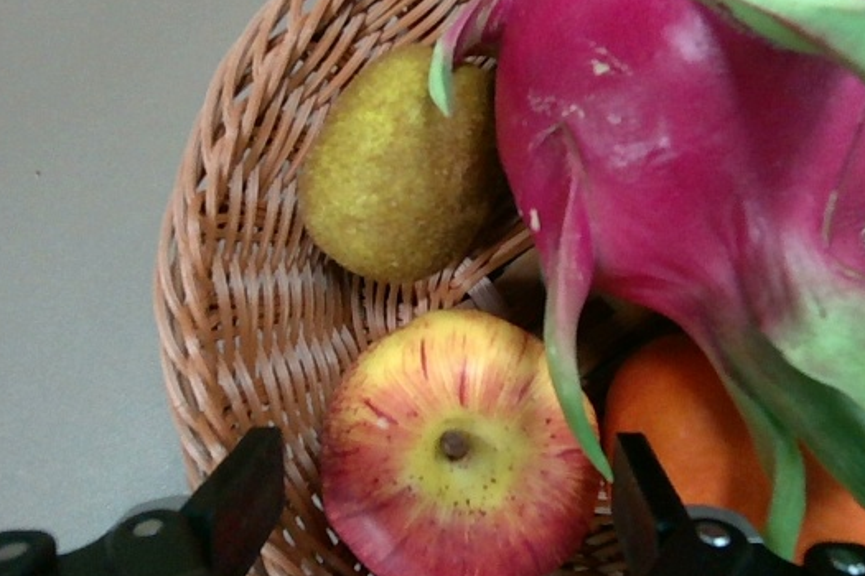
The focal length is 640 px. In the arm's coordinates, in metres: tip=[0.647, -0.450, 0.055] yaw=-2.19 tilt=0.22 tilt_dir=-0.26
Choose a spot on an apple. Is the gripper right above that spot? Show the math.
Apple: pixel (458, 458)
Going straight down, the gripper lands at: (447, 475)
Error right in the picture ≈ 0.006 m
Error up in the picture ≈ 0.008 m
Picture right, in the arm's axes = (cos(yaw), sin(yaw)) = (cos(-2.19), sin(-2.19)) = (-0.580, -0.814)
Picture up, in the arm's axes = (-sin(yaw), cos(yaw)) = (0.814, -0.580)
Move = error right * picture right + error up * picture up = 0.006 * (-0.580, -0.814) + 0.008 * (0.814, -0.580) = (0.003, -0.010) m
Goal = tip + move = (0.647, -0.450) + (0.003, -0.010) = (0.650, -0.460) m
Distance to move = sqrt(0.003^2 + (-0.010)^2) = 0.010 m
Lined up (within 0.02 m)? 0.010 < 0.02, so yes
